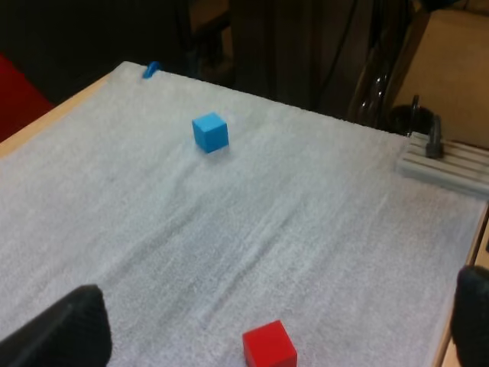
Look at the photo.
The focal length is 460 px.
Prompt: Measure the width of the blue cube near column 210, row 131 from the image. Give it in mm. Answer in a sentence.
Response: Width-wise, the blue cube near column 210, row 131 comes in at 46 mm.

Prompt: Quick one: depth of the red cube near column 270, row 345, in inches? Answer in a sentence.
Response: The red cube near column 270, row 345 sits 13.6 in from the camera.

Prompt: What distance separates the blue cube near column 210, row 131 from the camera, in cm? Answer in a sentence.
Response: From where the picture was taken, the blue cube near column 210, row 131 is about 57.1 cm away.

